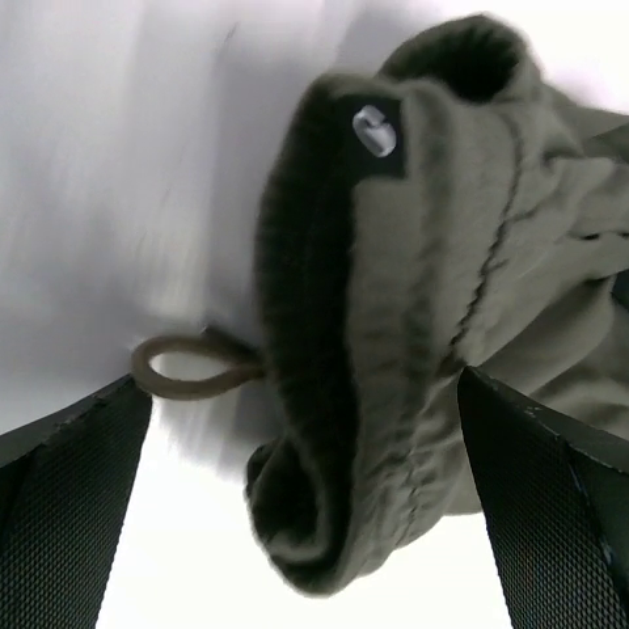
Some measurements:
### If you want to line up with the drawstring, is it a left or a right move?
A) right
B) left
B

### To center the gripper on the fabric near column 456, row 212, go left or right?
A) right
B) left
A

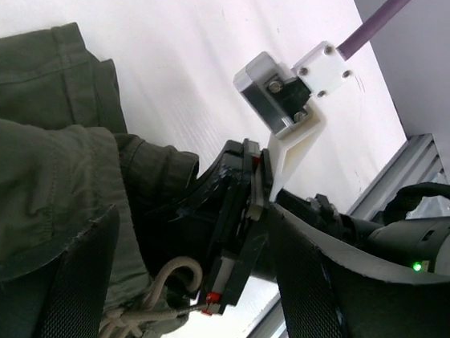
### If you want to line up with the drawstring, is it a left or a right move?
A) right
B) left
B

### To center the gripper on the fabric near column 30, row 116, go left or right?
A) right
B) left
B

